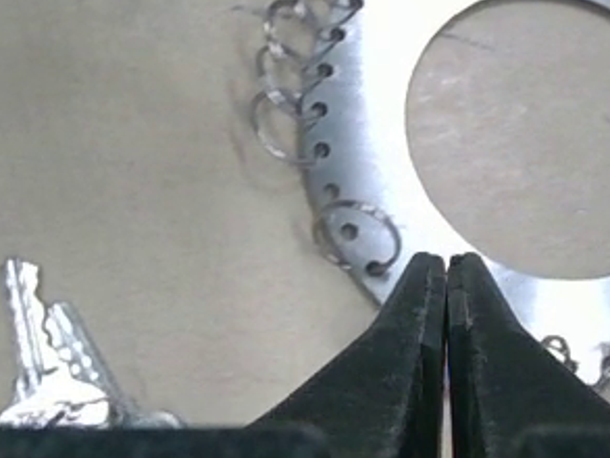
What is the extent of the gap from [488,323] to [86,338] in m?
0.136

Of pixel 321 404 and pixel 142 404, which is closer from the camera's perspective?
pixel 321 404

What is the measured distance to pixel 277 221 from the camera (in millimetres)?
233

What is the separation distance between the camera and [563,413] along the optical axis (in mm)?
80

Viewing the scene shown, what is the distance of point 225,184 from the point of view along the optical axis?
0.771 feet

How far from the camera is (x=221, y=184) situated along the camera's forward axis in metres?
0.235

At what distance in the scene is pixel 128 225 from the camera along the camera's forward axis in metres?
0.231

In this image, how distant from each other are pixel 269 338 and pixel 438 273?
3.84 inches

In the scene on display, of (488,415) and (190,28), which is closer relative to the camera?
(488,415)

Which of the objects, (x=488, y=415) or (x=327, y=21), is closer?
(x=488, y=415)

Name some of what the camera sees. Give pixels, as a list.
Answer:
- ring (375, 82)

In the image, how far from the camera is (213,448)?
35 mm

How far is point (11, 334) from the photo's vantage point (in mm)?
223

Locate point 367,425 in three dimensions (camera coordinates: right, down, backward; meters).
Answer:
(0.006, 0.017, -0.080)

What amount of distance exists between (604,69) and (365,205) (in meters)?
0.082

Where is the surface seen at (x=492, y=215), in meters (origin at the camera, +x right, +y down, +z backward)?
(0.050, -0.004, -0.236)

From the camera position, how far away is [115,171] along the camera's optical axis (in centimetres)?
23.5

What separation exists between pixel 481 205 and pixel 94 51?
0.108m
